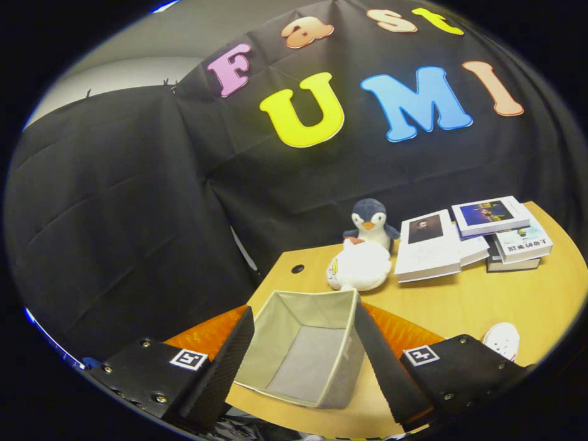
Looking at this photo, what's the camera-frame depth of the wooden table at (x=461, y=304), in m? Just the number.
0.303

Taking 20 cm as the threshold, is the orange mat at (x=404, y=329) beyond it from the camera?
No.

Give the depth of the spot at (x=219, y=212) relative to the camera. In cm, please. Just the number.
107.2

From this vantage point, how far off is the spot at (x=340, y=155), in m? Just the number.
0.722

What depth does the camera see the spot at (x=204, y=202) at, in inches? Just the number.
39.7

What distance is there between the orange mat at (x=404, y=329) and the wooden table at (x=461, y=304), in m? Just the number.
0.394

